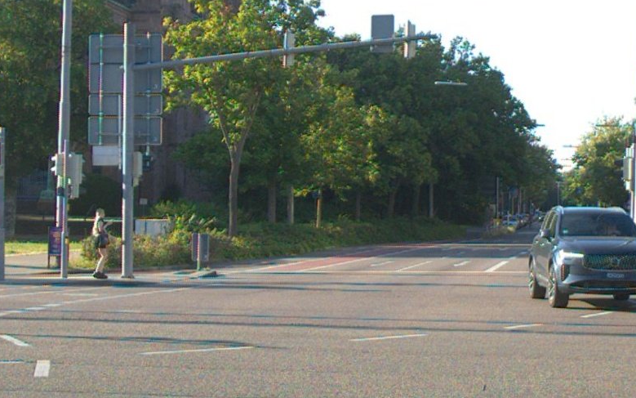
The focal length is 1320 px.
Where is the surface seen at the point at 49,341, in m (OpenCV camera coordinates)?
(-3.10, 1.56, 15.43)

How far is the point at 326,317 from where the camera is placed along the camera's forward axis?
1995cm

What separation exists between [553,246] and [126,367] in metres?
12.3

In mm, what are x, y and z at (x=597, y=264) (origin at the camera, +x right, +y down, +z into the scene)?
(4885, 1095, 22810)

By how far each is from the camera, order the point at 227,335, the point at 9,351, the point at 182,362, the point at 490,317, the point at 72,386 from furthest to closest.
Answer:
1. the point at 490,317
2. the point at 227,335
3. the point at 9,351
4. the point at 182,362
5. the point at 72,386

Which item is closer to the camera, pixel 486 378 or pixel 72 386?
pixel 72 386

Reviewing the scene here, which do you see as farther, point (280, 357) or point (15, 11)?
point (15, 11)

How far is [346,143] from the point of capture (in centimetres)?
7504

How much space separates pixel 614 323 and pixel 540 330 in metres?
1.98

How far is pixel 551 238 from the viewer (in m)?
24.4

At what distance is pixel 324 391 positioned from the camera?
1105 cm

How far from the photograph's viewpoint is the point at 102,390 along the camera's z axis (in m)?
11.0

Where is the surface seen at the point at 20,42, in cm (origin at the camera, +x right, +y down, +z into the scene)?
(-1425, -714, 6423)

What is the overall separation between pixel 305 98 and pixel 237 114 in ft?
19.9

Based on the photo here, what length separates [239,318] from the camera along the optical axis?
19.6 meters

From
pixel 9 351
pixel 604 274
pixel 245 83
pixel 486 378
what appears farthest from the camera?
pixel 245 83

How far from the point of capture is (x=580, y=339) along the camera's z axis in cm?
1647

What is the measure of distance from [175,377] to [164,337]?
438 centimetres

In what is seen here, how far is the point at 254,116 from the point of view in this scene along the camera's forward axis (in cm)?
5795

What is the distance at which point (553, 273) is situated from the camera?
23.2 meters

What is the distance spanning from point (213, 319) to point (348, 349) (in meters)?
5.15

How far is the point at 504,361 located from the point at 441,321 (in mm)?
5826

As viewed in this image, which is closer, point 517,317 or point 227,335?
point 227,335
